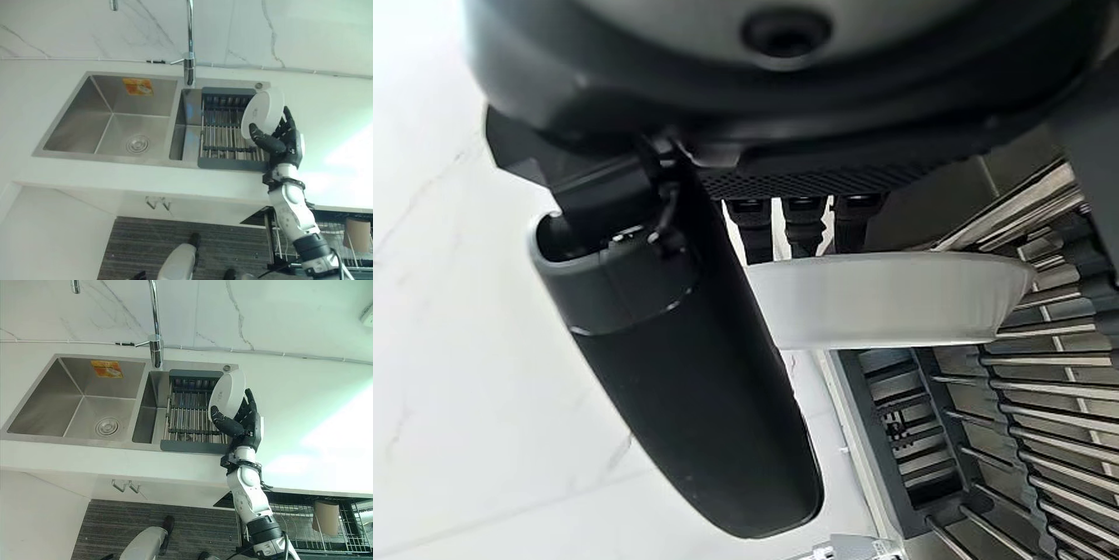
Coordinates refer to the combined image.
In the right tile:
<question>Tell me whether the spot at column 751, row 172 is closer to the camera than the spot at column 904, row 545.
[A] Yes
[B] No</question>
<answer>A</answer>
<question>whats closer to the camera the spot at column 731, row 524 or the spot at column 379, row 496
[A] the spot at column 731, row 524
[B] the spot at column 379, row 496</question>
<answer>A</answer>
<question>Nearer to camera: the spot at column 782, row 337, or the spot at column 760, row 188?
[A] the spot at column 760, row 188
[B] the spot at column 782, row 337</question>
<answer>A</answer>
<question>Find the depth of the spot at column 699, row 459.
[A] 53 cm
[B] 7 cm
[C] 27 cm
[D] 14 cm</question>
<answer>B</answer>
<question>Please estimate how far the spot at column 904, row 545 lies from the spot at column 760, row 188.
[A] 12 cm
[B] 22 cm
[C] 70 cm
[D] 39 cm</question>
<answer>D</answer>
<question>Next, the distance between the spot at column 782, row 337 and the spot at column 731, row 524.
[A] 7 cm
[B] 4 cm</question>
<answer>A</answer>
